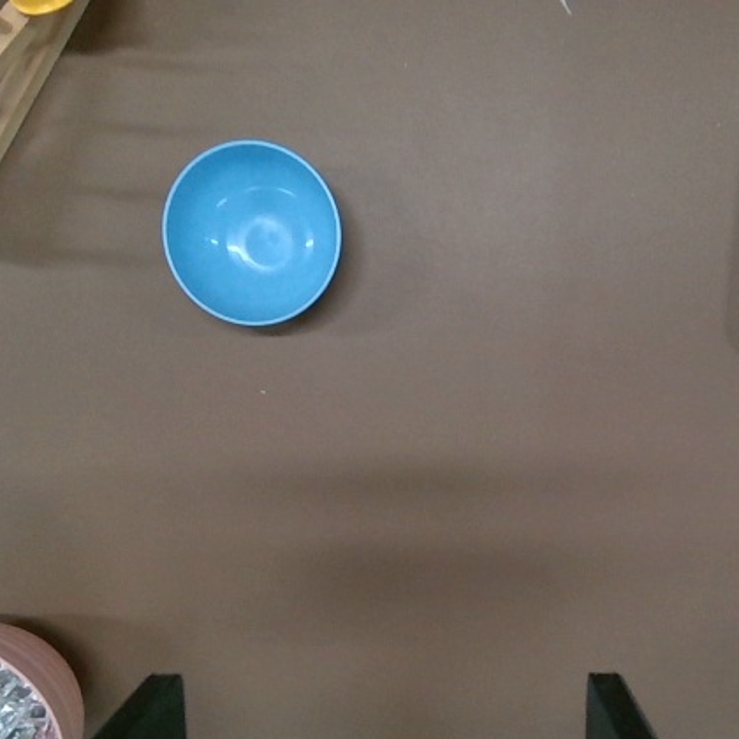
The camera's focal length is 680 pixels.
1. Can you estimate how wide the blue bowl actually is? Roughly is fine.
133 mm
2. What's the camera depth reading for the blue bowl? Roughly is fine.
544 mm
